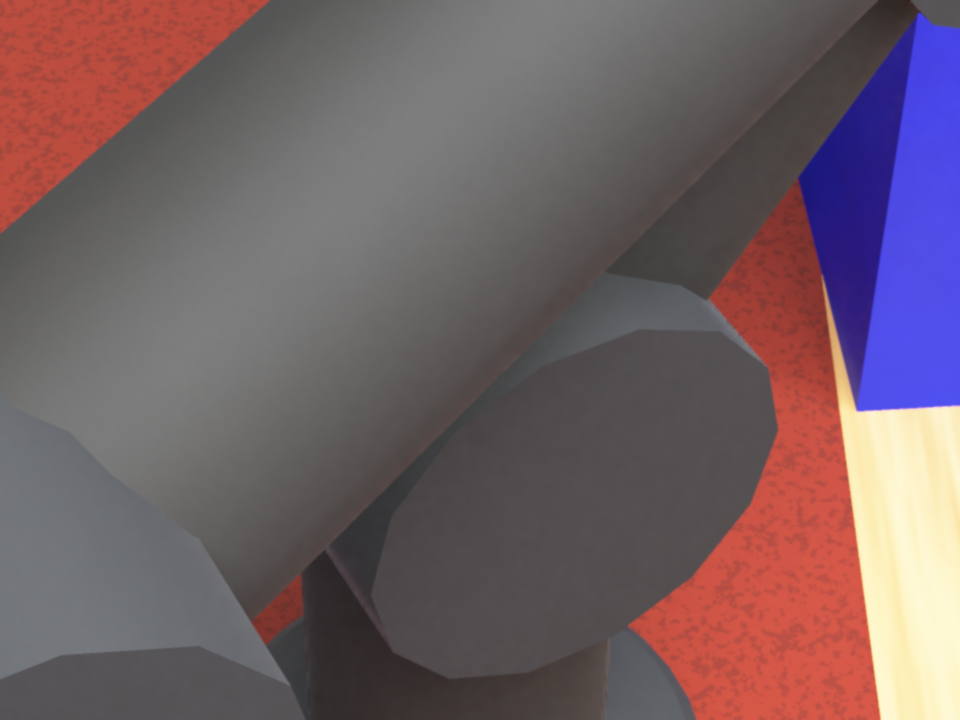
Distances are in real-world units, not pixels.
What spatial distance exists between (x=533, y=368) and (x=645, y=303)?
0.031 m

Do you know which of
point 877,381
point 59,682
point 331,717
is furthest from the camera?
point 877,381

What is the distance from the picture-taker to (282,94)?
433 mm

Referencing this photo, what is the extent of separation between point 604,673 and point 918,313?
0.635ft

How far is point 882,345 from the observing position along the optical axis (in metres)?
0.804

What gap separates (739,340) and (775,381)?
0.278m

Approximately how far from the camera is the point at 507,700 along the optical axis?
0.621 m

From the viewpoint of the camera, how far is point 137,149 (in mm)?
433

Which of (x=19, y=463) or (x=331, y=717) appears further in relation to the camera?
(x=331, y=717)

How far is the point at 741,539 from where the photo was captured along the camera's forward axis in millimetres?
788

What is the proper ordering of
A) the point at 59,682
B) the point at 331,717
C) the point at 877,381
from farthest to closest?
1. the point at 877,381
2. the point at 331,717
3. the point at 59,682

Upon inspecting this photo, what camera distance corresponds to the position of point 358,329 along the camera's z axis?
1.389 ft

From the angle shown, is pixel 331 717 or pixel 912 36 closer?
pixel 331 717

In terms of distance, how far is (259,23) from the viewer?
45.0 centimetres

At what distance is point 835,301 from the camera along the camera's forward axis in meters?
0.846

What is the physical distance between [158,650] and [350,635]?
0.813 feet

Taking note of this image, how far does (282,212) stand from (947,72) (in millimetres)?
350

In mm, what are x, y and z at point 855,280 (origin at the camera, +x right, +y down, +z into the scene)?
(111, -23, 814)

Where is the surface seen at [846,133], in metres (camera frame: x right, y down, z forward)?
(0.108, -0.067, 0.815)

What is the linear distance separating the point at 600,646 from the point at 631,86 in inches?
8.59

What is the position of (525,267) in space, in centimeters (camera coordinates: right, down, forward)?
(0.7, -1.5, 44.4)

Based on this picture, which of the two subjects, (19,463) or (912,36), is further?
(912,36)

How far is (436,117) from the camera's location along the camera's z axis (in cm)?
43.3
